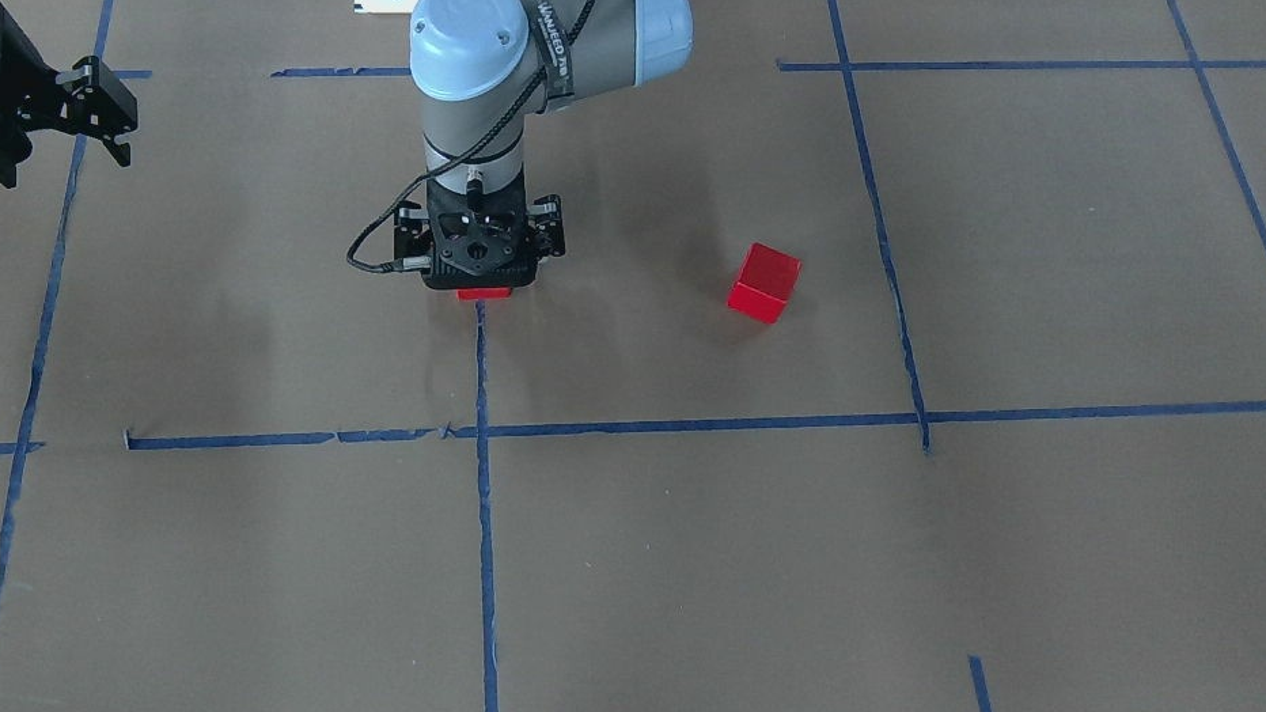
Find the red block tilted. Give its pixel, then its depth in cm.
(762, 290), 84.9 cm
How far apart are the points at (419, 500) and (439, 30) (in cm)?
40.7
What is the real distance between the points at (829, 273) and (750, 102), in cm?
21.3
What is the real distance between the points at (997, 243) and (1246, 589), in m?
0.367
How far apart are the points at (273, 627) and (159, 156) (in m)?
0.476
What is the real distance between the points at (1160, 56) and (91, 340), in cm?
116.6
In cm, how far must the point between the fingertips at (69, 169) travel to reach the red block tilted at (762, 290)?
59.4
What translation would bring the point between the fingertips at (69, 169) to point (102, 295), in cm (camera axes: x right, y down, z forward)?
-3.2, 9.8, 12.3
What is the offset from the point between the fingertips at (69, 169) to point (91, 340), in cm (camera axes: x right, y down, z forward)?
-3.0, 14.0, 9.7
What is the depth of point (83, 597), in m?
0.764
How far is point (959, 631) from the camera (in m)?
0.781
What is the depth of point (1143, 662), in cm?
77.9
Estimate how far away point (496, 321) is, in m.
0.880
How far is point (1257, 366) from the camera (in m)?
0.894
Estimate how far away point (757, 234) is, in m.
0.929
